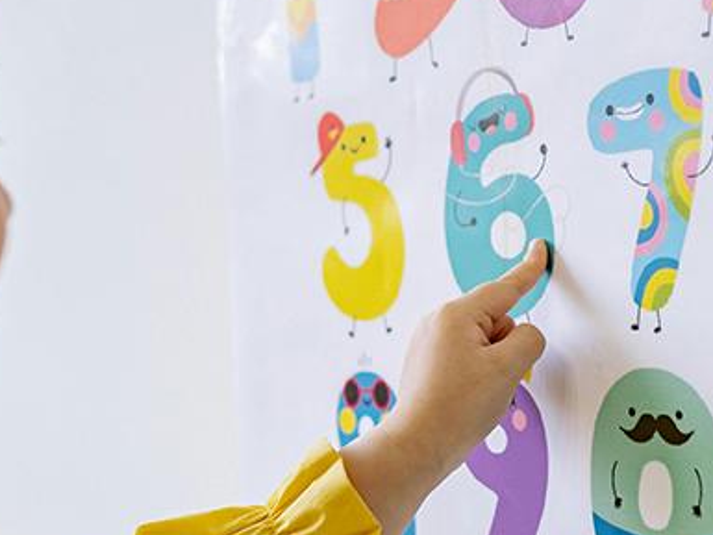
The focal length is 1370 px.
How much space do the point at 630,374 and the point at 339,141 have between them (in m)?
0.22

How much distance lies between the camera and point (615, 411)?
60cm

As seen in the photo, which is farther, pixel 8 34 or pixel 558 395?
pixel 8 34

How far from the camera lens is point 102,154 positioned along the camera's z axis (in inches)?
37.5

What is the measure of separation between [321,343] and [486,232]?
143 millimetres

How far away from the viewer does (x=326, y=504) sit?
2.07 feet

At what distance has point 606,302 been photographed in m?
0.60

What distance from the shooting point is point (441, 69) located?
0.67 m

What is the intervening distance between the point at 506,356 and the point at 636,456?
0.07 m

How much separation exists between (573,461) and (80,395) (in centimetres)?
48

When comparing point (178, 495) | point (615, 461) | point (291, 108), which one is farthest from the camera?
point (178, 495)

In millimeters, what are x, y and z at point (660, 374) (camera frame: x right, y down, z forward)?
(130, 46, 576)

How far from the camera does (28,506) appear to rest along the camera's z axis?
3.50 feet

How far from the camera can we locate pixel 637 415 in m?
0.59

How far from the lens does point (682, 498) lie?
1.88 ft

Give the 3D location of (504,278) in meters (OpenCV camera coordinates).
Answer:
(0.07, 0.01, 0.63)

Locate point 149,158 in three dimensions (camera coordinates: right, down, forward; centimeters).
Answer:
(-13, -7, 91)

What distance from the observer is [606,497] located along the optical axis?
0.60m

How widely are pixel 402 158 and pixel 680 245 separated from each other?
0.18 metres

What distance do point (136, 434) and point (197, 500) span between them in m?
0.08

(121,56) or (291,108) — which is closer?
(291,108)

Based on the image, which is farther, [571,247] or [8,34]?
[8,34]

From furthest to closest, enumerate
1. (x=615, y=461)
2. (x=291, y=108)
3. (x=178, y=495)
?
(x=178, y=495) > (x=291, y=108) > (x=615, y=461)
